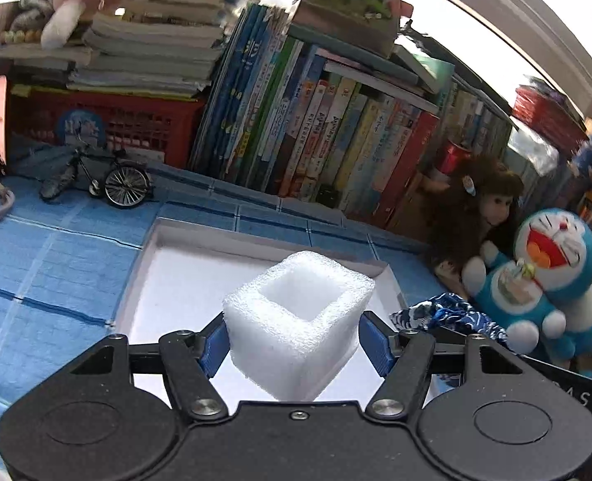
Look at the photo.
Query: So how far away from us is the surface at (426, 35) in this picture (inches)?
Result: 17.0 inches, roughly.
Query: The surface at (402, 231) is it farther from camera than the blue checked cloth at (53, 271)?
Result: Yes
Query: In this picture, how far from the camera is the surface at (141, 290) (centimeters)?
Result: It's roughly 27.9 centimeters from the lens.
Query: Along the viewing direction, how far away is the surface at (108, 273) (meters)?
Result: It's 0.279 meters away.
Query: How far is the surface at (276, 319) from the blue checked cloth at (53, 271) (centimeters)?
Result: Just about 28.0 centimeters.
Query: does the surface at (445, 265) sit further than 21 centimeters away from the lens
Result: Yes
